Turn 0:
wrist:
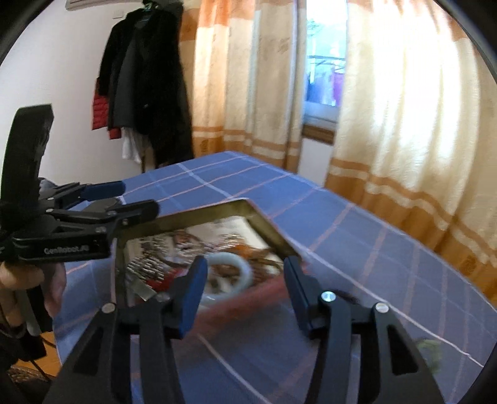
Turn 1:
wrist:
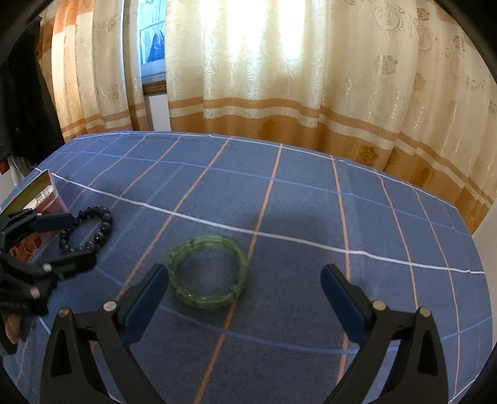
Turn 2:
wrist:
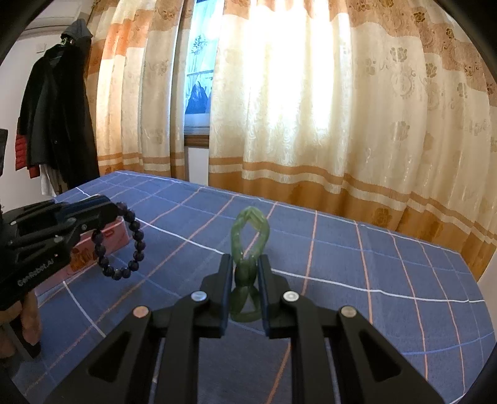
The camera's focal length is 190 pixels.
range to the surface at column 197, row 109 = 953 mm
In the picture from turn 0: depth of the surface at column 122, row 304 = 147 mm
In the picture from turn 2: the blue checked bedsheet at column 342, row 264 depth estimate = 245 mm
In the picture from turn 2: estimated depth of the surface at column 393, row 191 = 539 mm
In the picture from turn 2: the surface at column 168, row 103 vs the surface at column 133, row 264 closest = the surface at column 133, row 264
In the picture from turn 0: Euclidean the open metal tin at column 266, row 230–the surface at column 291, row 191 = 176 mm
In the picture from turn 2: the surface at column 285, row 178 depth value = 697 mm
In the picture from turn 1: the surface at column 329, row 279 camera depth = 94 mm
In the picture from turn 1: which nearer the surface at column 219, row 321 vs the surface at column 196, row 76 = the surface at column 219, row 321
